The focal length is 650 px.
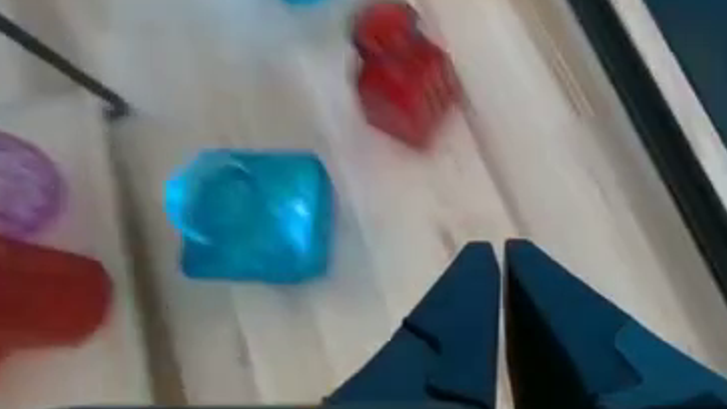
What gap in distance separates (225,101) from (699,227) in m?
0.318

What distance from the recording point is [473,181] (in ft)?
1.340

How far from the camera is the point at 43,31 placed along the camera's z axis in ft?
1.628

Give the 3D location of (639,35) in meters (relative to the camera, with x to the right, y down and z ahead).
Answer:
(0.177, -0.108, 0.394)

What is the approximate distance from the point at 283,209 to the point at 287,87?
0.154m

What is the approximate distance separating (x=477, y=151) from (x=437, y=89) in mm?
60

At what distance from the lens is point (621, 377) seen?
60 mm

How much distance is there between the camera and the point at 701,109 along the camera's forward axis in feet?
1.268

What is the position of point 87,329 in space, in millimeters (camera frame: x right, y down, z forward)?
(-151, 68, 382)

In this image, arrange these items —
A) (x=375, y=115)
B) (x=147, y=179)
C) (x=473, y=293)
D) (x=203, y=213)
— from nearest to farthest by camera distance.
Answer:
(x=473, y=293), (x=203, y=213), (x=375, y=115), (x=147, y=179)

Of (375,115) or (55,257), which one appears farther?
(375,115)

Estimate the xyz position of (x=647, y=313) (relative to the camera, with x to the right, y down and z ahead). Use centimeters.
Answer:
(16.7, 6.4, 37.1)

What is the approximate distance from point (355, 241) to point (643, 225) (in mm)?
178

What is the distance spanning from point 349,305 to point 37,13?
1.064 ft

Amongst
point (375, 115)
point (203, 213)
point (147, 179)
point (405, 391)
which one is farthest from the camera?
point (147, 179)

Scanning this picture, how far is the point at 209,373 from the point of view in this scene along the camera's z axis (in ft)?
1.367

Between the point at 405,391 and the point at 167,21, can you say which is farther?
the point at 167,21

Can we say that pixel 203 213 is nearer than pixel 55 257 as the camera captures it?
Yes

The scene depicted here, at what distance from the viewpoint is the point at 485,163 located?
409mm

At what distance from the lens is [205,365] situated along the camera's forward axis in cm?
41.8

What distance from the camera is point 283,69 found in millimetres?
452

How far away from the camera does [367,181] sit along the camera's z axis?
0.423 metres

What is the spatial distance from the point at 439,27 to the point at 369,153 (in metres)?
0.100
